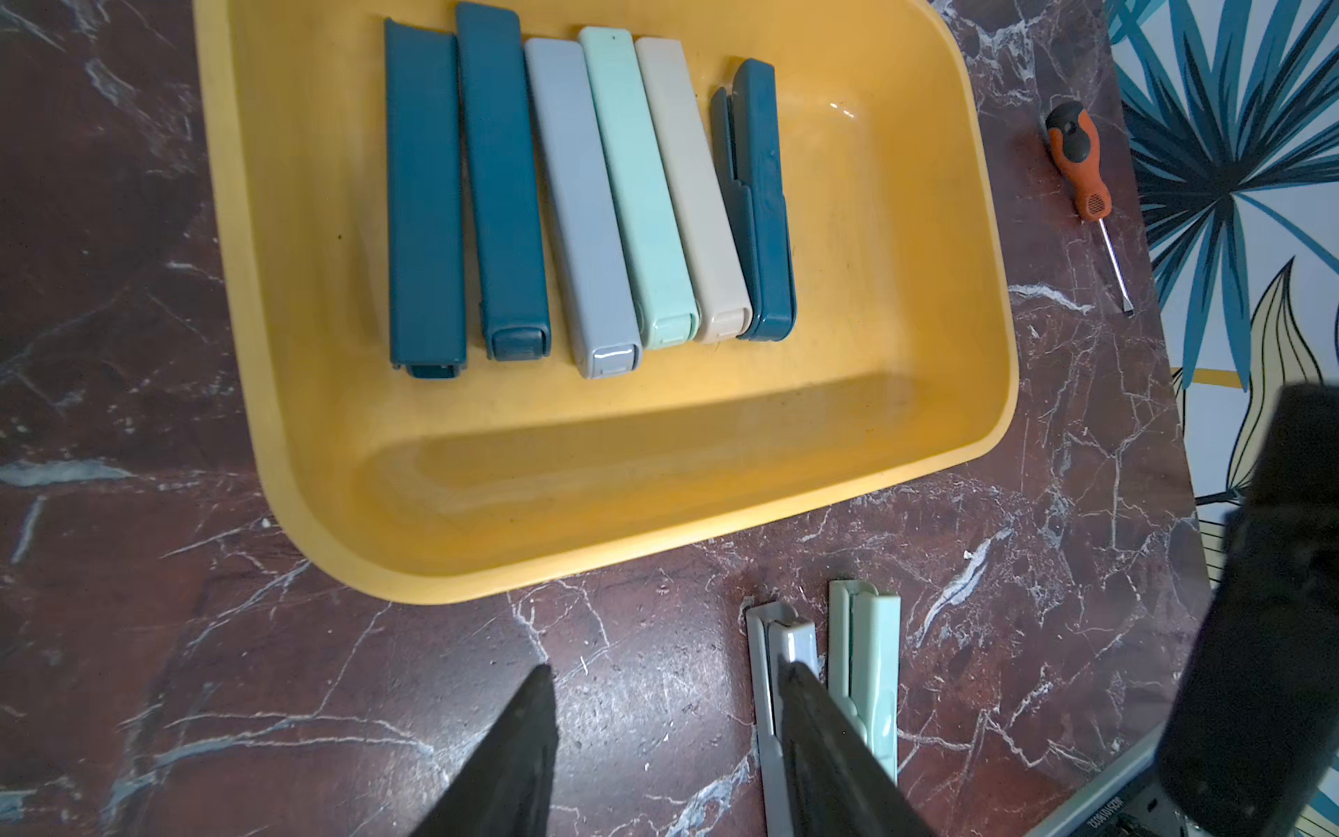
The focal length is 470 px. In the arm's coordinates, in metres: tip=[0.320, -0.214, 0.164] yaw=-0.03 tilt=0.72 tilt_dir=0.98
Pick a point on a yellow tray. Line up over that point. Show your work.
Yellow tray: at (495, 480)
Spot straight below the gripper: (539, 565)
Error right in the image: about -0.022 m
Error up in the image: about 0.038 m
Image right, in the arm's axes = (cos(yaw), sin(yaw)) = (cos(-0.03), sin(-0.03)) = (1.000, -0.030)
Image up, in the arm's axes = (-sin(yaw), cos(yaw)) = (0.030, 1.000)
Move = error right * image right + error up * image up = -0.022 * (1.000, -0.030) + 0.038 * (0.030, 1.000) = (-0.021, 0.039) m
New position = tip + move = (0.320, -0.214) + (-0.021, 0.039) = (0.299, -0.175) m
Distance to move = sqrt((-0.021)^2 + 0.039^2) = 0.044 m
Lined up before the move (within 0.02 m)? 0.044 >= 0.02, so no
